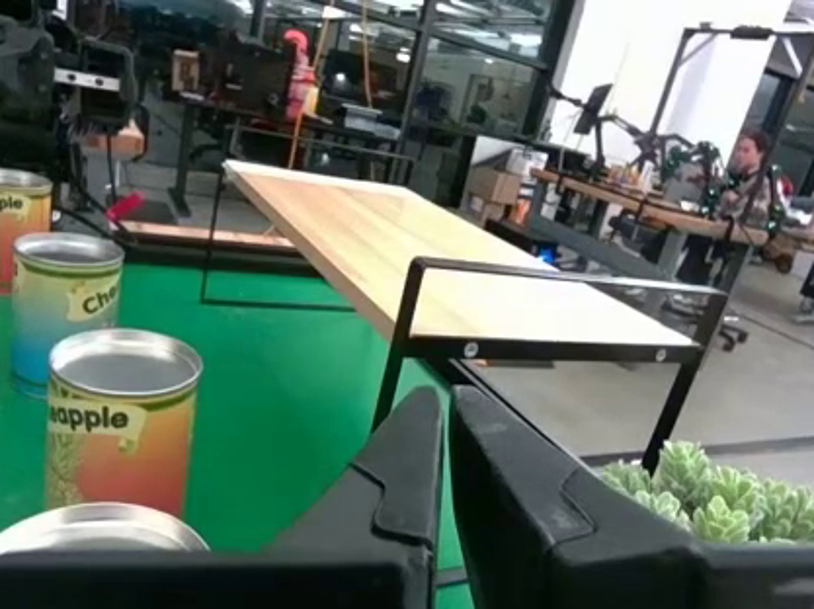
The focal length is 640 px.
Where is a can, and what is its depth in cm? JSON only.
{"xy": [122, 418], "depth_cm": 28.3}
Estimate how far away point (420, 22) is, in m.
4.10
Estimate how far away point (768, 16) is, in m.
3.93
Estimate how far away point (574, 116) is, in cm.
372.6
